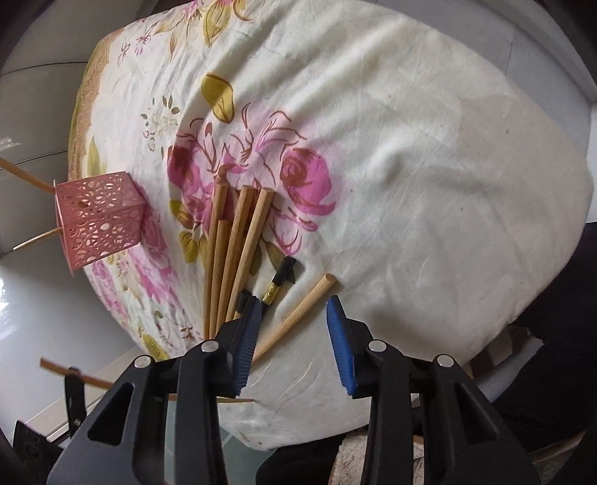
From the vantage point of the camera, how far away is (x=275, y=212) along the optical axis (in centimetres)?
14.4

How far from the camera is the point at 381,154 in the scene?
0.104 m

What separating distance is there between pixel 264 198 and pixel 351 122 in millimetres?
68

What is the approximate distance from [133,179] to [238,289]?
18.9 centimetres

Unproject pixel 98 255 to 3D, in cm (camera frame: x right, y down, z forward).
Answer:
(-22.0, 1.0, 18.9)

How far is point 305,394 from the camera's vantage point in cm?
18.9

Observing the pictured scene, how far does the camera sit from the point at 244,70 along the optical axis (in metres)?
0.117

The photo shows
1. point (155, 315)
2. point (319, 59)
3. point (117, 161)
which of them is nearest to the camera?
point (319, 59)

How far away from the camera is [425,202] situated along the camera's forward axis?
0.101m

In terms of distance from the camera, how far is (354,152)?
0.361ft

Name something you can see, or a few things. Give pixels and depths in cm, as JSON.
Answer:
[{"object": "black chopstick", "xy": [278, 284], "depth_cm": 15.5}]

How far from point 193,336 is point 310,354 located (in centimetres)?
15.8

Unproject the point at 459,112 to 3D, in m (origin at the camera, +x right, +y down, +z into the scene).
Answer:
(0.081, -0.066, 0.076)

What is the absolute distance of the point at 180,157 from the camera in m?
0.162

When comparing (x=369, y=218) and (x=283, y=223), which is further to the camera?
(x=283, y=223)

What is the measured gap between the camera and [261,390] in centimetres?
22.0

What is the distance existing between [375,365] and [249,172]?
0.424 feet

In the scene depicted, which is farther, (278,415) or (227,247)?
(278,415)
